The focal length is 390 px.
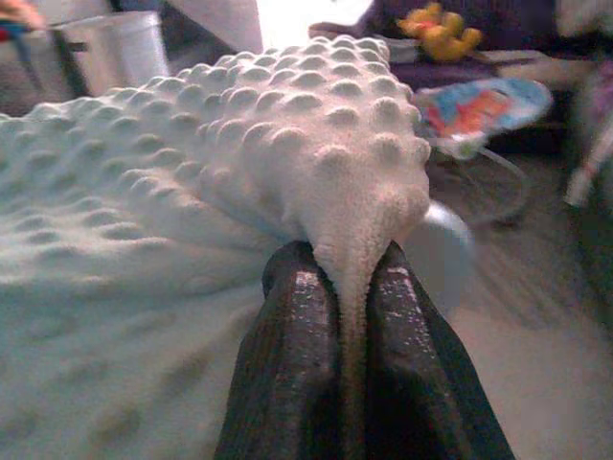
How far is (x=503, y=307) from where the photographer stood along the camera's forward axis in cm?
96.8

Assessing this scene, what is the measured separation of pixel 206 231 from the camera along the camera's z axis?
4.32 inches

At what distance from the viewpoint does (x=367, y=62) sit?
0.504 feet

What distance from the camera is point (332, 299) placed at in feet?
0.22

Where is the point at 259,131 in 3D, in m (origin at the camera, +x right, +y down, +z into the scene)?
(-0.014, -0.027, 0.111)

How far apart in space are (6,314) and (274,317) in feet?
0.24

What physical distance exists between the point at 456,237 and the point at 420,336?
0.658 feet

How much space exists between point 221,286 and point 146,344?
2.3 centimetres

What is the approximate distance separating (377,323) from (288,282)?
16 mm

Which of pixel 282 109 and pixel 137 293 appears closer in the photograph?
pixel 137 293

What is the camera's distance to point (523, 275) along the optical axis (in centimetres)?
104.1

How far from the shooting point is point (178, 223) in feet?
0.37

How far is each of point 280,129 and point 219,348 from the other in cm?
5.7

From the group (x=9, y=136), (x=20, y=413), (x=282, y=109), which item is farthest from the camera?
(x=9, y=136)

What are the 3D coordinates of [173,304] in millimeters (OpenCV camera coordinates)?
(-35, 20, 101)

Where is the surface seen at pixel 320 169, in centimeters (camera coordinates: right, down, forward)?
(0.2, -1.2, 8.5)

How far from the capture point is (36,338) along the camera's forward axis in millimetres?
89

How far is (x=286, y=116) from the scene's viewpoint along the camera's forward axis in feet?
0.38

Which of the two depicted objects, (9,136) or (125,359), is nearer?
(125,359)

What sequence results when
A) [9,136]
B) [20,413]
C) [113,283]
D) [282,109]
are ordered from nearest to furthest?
[20,413] < [113,283] < [282,109] < [9,136]

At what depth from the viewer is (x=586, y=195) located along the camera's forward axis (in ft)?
3.02

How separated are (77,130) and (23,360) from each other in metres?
0.10

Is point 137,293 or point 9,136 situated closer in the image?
point 137,293
